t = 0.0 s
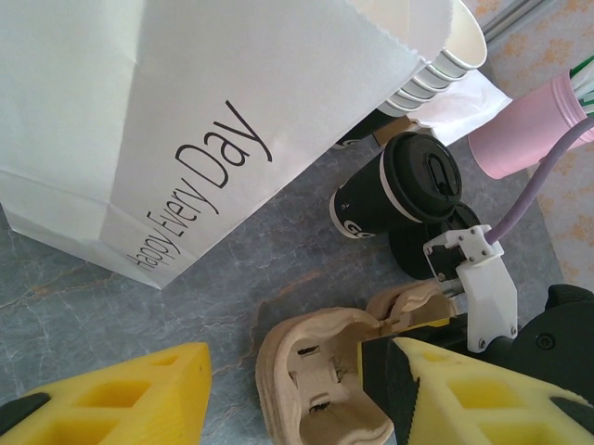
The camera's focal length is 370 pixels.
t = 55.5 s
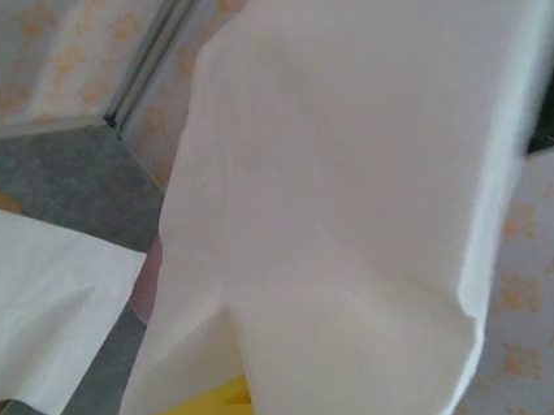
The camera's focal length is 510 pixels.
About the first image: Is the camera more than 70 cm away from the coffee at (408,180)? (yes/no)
no
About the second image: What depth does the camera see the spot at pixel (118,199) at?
About 74.6 cm.
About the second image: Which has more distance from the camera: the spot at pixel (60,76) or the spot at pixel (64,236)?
Looks like the spot at pixel (60,76).
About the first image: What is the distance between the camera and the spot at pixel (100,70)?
It's 10.4 cm away.
